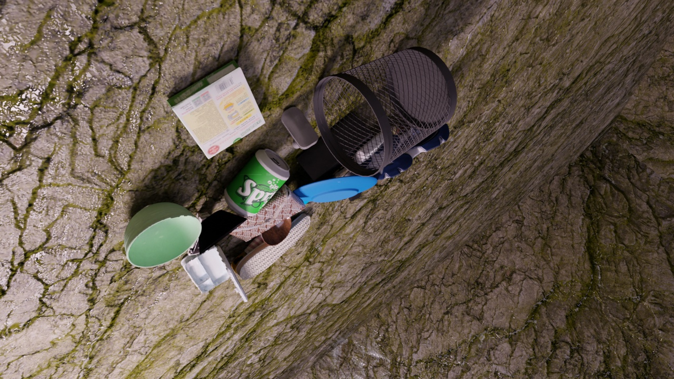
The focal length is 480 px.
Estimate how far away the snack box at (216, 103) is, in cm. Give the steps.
Edges: (184, 127), (249, 87)
Real size across the view ≈ 13.7 cm
Apparent size = √((249 - 184)² + (127 - 87)²) = 76 px
Depth = focal length × real size / apparent size = 480 × 13.7 / 76 = 86.5 cm
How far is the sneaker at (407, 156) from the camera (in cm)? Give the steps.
Edges: (377, 179), (448, 129)
Real size across the view ≈ 23.4 cm
Apparent size = √((448 - 377)² + (179 - 129)²) = 87 px
Depth = focal length × real size / apparent size = 480 × 23.4 / 87 = 129.1 cm
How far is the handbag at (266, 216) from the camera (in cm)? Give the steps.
Edges: (244, 240), (296, 195)
Real size across the view ≈ 16.5 cm
Apparent size = √((296 - 244)² + (240 - 195)²) = 69 px
Depth = focal length × real size / apparent size = 480 × 16.5 / 69 = 114.8 cm
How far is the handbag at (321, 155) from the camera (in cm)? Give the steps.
Edges: (300, 166), (357, 120)
Real size across the view ≈ 18.6 cm
Apparent size = √((357 - 300)² + (166 - 120)²) = 73 px
Depth = focal length × real size / apparent size = 480 × 18.6 / 73 = 122.3 cm
